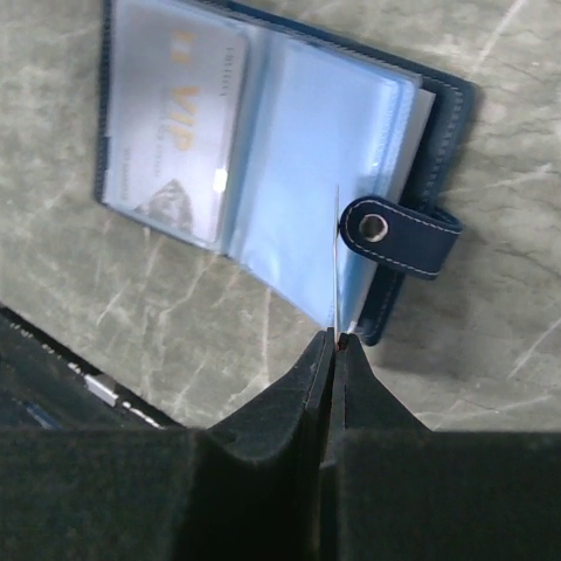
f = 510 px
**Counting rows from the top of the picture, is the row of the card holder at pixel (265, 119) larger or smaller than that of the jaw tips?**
Smaller.

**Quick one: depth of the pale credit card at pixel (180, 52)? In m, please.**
0.197 m.

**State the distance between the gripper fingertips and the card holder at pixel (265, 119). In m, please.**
0.097 m.

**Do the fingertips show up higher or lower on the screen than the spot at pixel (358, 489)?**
Higher.

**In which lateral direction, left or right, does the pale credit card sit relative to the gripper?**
Left.

